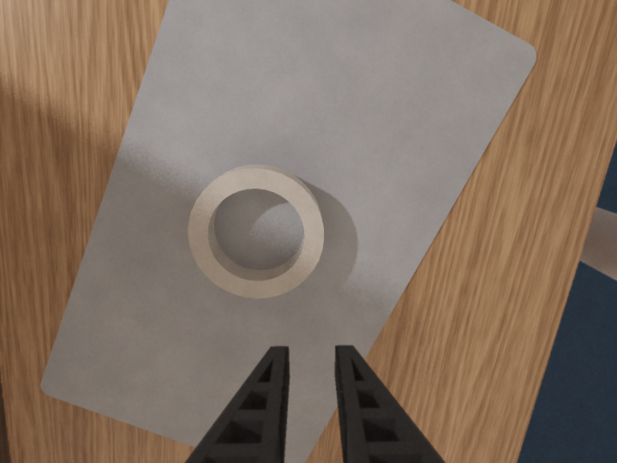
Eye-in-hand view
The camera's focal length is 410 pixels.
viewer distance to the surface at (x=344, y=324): 375mm
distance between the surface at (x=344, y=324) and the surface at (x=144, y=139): 231mm
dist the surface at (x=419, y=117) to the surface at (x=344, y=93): 62mm
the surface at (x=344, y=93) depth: 319mm
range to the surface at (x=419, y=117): 325mm
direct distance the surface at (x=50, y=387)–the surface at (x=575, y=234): 495mm
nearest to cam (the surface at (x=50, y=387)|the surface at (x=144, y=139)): the surface at (x=144, y=139)
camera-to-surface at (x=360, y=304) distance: 370mm
